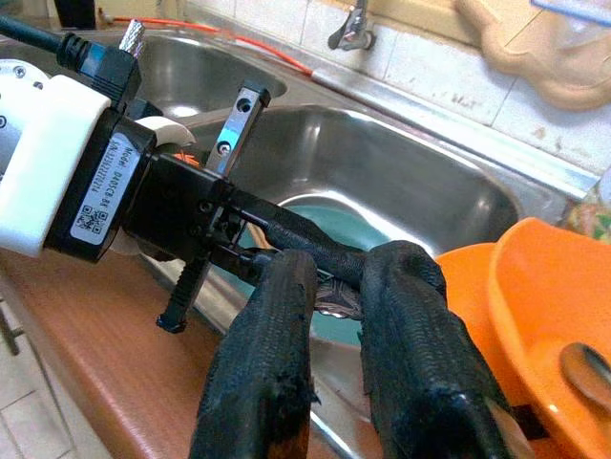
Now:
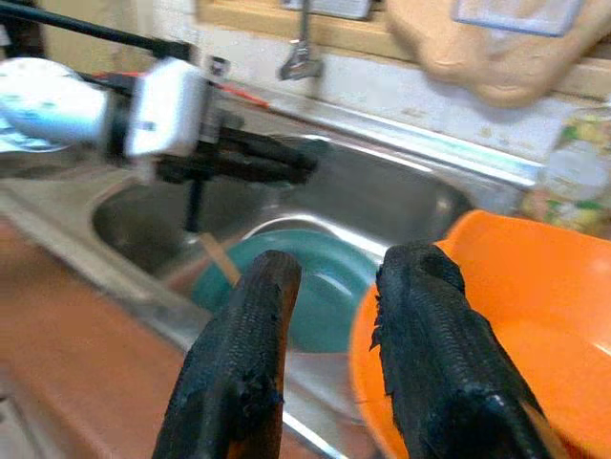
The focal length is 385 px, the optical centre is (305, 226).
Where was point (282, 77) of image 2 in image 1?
[331, 46]
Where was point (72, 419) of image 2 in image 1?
[89, 373]
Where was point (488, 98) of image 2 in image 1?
[550, 96]
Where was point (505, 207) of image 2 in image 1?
[551, 217]
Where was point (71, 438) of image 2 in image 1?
[87, 392]
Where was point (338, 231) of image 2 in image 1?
[368, 216]
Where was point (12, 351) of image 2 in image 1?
[37, 295]
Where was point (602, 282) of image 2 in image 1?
out of view
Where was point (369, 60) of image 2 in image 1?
[426, 39]
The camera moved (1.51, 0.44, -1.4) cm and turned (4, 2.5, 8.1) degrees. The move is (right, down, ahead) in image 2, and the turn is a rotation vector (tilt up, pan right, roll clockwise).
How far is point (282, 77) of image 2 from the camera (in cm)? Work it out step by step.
In image 1: (331, 46)
Lens distortion: small
Corrected for the turn = (331, 46) rotated by (-4, -2.5, -8.1) degrees = (291, 77)
Parallax in x = 291 - 282 = 9 px, too small to triangulate
Estimated depth: about 60.5 cm
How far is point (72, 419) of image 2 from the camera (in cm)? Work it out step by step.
In image 1: (89, 373)
Lens distortion: small
Corrected for the turn = (89, 373) rotated by (-4, -2.5, -8.1) degrees = (85, 441)
Parallax in y = 441 - 419 = 22 px
Pixels from centre = 441 - 226 = 215 px
Depth = (focal length * move down - pixels from centre * move ahead) / parallax = (385 * 0.44 - 215 * (-1.4)) / 22 = (169.4 - (-301)) / 22 = 470.4 / 22 = 21.4 cm
